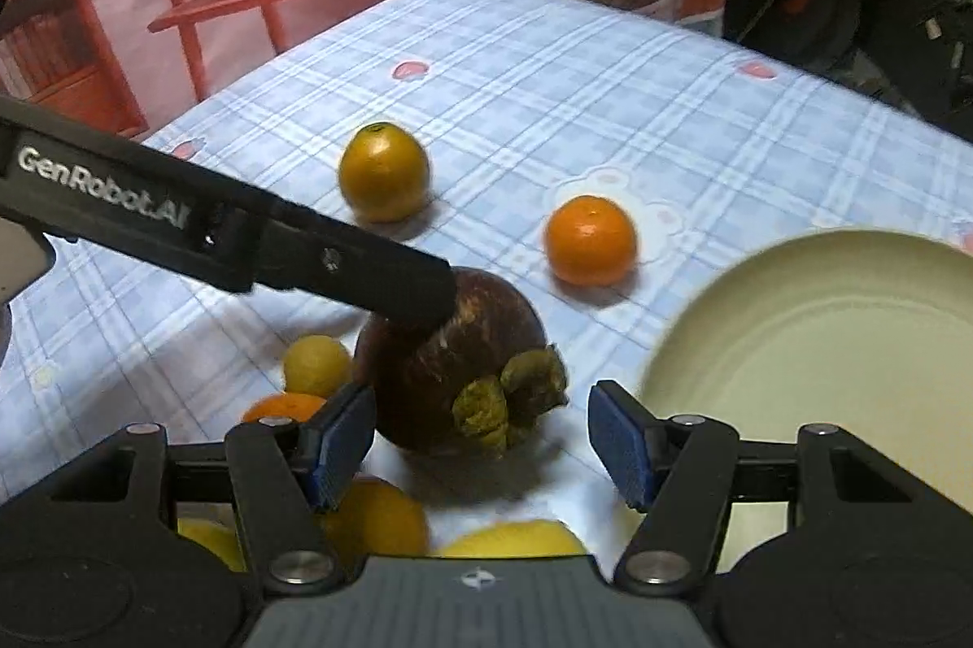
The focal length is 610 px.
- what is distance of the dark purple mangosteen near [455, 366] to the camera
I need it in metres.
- 0.146 metres
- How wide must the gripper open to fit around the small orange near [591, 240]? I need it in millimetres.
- 37 millimetres
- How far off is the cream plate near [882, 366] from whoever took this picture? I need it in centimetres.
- 17.9 centimetres
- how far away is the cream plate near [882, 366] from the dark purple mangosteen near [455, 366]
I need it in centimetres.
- 15.4 centimetres
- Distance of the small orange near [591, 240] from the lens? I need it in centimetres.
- 22.0 centimetres
